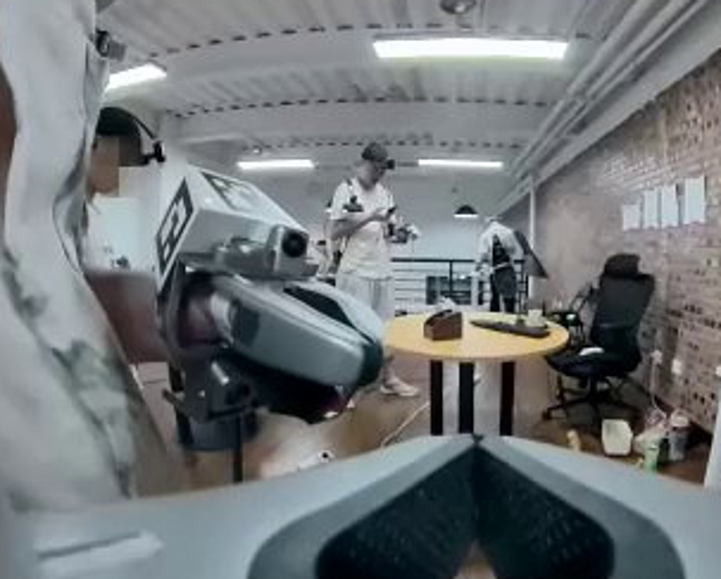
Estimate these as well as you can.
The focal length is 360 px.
* **distance from camera to the surface at (496, 141):** 14.4 ft
* **line length the surface at (422, 72) to the surface at (691, 472):** 13.2 ft
* **the surface at (588, 208) depth (from camera):** 10.7 ft
